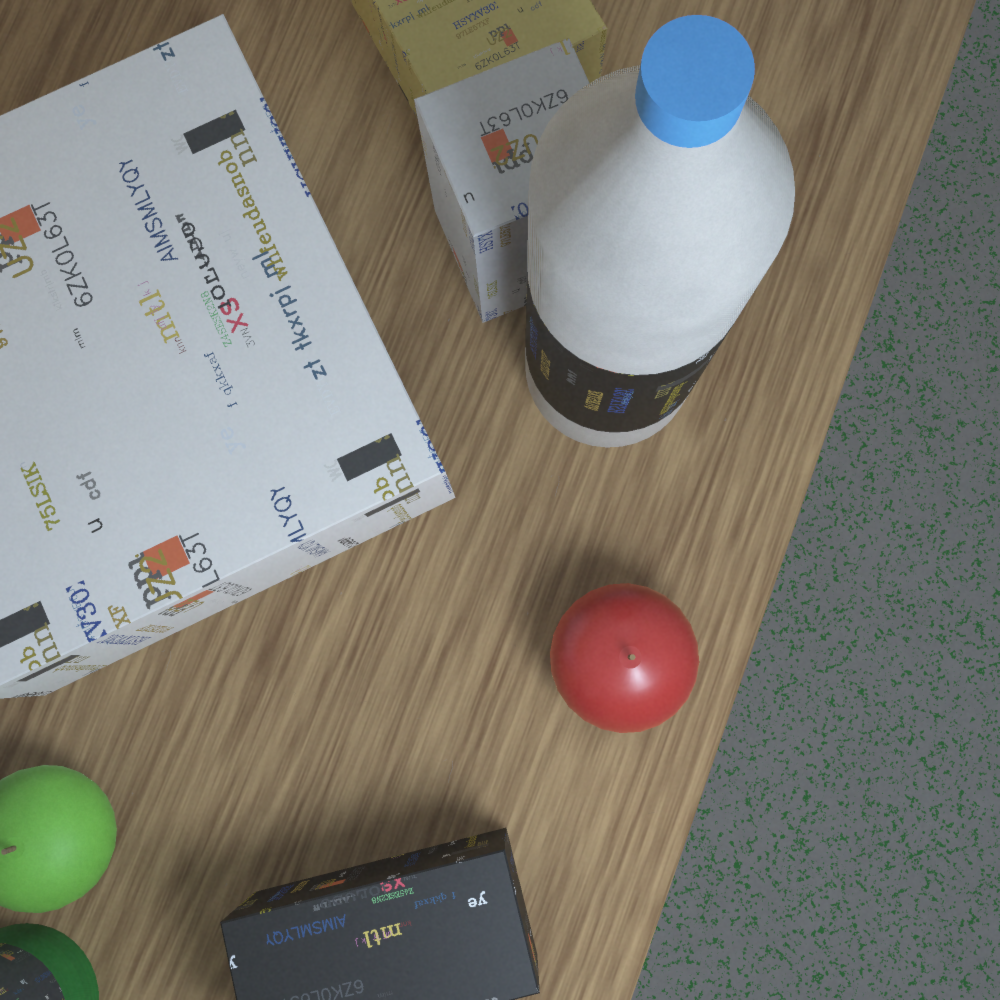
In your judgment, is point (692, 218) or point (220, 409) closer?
point (692, 218)

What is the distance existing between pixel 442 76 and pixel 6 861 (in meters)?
0.42

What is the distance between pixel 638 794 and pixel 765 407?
21.0 cm

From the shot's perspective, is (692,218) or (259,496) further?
(259,496)

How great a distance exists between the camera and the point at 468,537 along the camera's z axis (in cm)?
60.3

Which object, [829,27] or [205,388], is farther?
[829,27]

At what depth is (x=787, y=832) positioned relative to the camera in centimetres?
129.9

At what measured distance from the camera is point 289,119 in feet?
2.09

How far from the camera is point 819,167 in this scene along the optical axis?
0.63m

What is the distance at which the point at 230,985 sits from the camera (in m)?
0.57

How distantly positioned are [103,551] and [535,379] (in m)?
0.21

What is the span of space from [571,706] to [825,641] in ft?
2.79

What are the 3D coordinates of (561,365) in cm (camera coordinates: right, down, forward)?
(2.6, -5.6, 48.5)

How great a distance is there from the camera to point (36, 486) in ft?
1.72

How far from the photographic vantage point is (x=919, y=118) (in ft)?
2.07

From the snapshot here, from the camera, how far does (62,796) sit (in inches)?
21.19

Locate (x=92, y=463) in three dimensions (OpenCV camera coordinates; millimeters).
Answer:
(-184, -16, 525)
